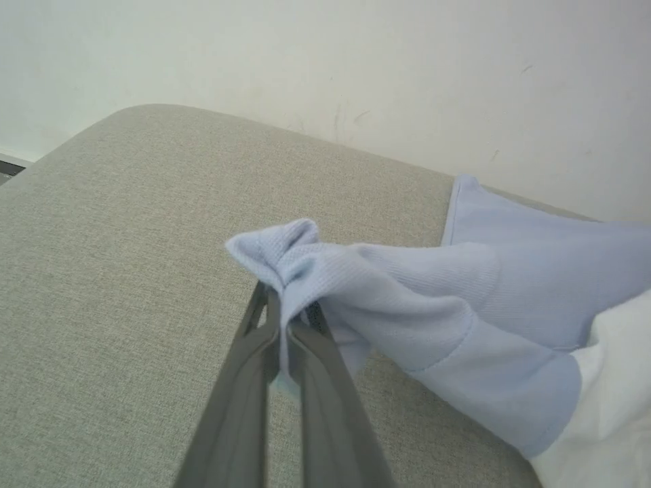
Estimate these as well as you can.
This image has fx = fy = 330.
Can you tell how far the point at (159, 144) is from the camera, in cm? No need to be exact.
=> It's roughly 36 cm from the lens.
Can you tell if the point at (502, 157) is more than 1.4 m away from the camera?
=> No
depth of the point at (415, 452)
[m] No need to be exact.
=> It's roughly 0.19 m from the lens.
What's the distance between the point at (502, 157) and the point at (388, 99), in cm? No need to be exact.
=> That's roughly 21 cm.
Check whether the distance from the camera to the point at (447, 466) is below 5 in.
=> No
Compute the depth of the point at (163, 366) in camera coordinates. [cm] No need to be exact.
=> It's roughly 19 cm from the lens.
